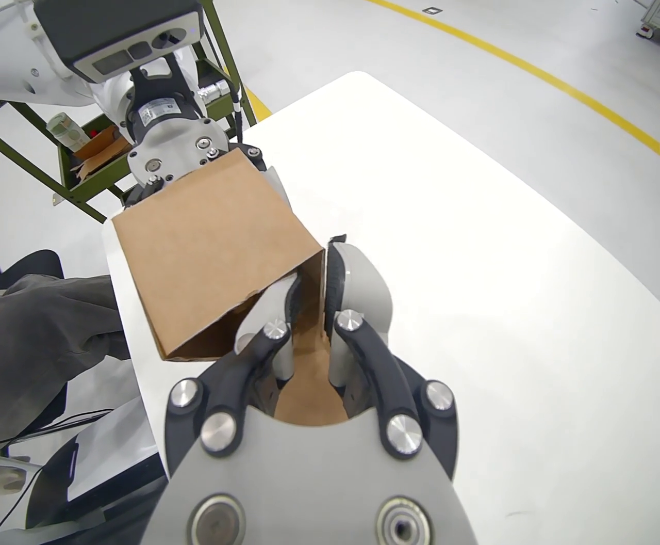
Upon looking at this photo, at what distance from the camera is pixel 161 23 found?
10.1cm

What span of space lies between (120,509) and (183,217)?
82.4 cm

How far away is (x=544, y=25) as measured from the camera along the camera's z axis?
1533mm

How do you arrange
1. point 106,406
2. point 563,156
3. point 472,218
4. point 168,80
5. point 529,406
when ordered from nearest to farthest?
point 168,80 → point 529,406 → point 472,218 → point 106,406 → point 563,156

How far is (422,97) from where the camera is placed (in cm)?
133.8

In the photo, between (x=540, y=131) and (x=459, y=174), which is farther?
(x=540, y=131)

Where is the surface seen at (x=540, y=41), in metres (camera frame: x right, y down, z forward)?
(1.496, -1.520, 1.462)

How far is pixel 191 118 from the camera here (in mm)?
190

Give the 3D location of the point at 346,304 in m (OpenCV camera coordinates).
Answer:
(0.008, 0.016, 0.094)

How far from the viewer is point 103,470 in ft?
1.49

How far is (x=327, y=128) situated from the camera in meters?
0.44

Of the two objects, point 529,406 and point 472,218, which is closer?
point 529,406

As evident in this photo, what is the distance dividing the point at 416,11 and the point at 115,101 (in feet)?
8.21

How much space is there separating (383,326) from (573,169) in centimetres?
158.6

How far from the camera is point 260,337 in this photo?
81mm

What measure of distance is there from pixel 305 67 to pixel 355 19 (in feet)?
2.27

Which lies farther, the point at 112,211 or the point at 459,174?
the point at 112,211

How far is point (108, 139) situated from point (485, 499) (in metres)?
1.15

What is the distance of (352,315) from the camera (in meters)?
0.09

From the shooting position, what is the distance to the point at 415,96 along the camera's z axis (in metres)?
1.34

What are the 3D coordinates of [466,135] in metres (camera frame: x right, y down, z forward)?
(0.729, -0.643, 1.203)

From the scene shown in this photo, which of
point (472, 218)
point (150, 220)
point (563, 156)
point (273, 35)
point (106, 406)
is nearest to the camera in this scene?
point (150, 220)

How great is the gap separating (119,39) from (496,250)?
15.73 inches
